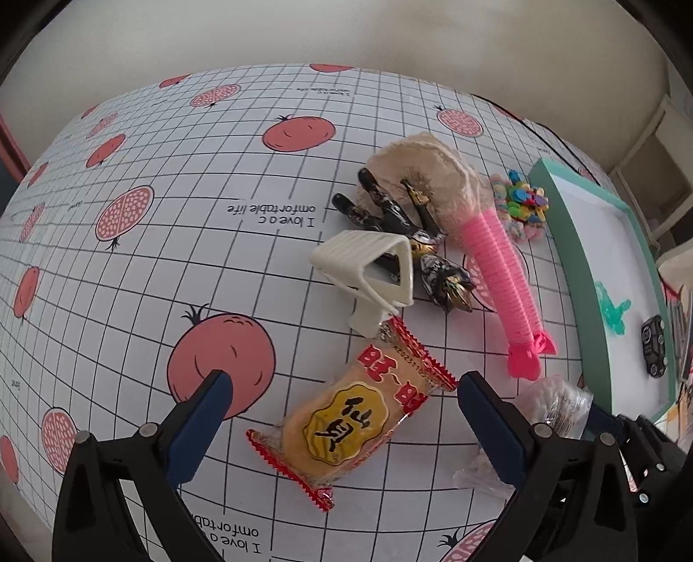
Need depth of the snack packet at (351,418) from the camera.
around 11 cm
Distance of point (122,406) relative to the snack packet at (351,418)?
around 15 cm
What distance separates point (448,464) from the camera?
around 12 cm
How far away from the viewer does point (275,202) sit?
around 19 cm
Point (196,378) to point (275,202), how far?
around 13 cm
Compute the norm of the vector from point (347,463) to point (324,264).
around 9 cm
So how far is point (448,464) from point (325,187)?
around 21 cm
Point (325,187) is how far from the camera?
around 20 cm
